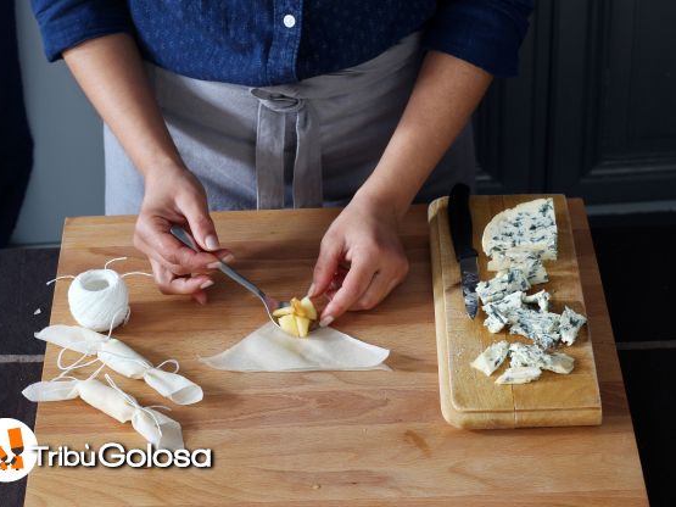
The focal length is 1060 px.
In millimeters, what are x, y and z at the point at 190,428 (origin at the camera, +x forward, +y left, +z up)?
(1082, 150, -178)

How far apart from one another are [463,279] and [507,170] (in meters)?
1.21

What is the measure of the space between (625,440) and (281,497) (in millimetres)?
344

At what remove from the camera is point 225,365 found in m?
1.15

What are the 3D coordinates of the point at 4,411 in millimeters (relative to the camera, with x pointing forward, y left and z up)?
(1179, 371, -176)

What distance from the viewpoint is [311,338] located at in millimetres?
1193

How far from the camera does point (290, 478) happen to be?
3.36 feet

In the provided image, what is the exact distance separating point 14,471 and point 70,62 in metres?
0.58

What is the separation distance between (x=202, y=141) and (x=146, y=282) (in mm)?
283

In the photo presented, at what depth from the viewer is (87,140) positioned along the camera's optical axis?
233 cm

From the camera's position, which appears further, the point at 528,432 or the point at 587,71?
the point at 587,71

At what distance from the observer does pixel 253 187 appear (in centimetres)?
151

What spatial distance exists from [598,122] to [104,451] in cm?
158

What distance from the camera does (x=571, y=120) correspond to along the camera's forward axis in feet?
7.63

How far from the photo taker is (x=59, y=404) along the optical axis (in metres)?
1.12

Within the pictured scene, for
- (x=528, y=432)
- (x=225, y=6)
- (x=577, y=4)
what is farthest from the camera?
(x=577, y=4)

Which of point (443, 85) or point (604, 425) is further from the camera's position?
point (443, 85)

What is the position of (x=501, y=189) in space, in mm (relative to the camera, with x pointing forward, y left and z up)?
(2419, -371, 145)

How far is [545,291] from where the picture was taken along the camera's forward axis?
120 centimetres

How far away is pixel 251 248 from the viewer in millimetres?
1330

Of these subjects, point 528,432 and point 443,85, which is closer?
point 528,432

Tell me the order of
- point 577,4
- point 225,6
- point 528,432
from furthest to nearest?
point 577,4
point 225,6
point 528,432

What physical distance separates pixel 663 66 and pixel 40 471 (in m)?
1.70
